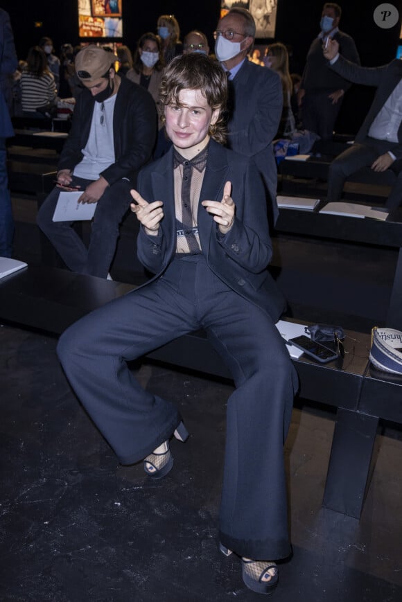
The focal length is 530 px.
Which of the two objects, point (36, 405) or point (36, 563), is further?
point (36, 405)

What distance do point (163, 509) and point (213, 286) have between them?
744 millimetres

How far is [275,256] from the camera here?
387 centimetres

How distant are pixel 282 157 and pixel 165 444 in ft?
11.3

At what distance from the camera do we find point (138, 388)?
172 centimetres

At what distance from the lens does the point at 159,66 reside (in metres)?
4.36

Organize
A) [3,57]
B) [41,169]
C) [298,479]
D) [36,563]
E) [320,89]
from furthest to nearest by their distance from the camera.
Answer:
[320,89] > [41,169] > [3,57] > [298,479] > [36,563]

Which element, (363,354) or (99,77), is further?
(99,77)

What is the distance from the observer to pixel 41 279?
229 centimetres

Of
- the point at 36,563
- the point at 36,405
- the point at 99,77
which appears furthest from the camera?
the point at 99,77

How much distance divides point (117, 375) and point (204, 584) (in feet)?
2.11

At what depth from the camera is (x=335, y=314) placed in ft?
10.2

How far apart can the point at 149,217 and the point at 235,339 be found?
0.45m

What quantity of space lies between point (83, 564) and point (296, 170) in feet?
11.8

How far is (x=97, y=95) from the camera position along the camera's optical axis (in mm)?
2924

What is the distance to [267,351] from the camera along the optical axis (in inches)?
58.9

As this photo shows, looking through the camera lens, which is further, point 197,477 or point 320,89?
point 320,89

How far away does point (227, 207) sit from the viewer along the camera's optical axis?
1.48 m

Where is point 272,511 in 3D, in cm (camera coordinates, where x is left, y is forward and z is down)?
(-19, 139, 56)

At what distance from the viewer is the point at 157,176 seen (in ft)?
5.76

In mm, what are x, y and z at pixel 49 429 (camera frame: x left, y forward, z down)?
(598, 2080, 509)

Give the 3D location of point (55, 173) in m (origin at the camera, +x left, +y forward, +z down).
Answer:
(0.97, 3.53, -0.85)

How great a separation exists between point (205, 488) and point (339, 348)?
663 millimetres
